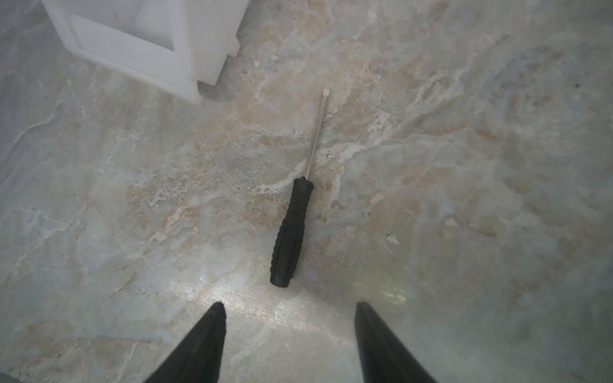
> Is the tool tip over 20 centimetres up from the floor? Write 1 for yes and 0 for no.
0
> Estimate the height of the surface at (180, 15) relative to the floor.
6.4 centimetres
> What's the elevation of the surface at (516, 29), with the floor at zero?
0.0 centimetres
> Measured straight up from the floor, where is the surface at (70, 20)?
4.4 centimetres
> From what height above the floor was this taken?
16.7 centimetres
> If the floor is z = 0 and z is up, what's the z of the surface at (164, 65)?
4.0 centimetres
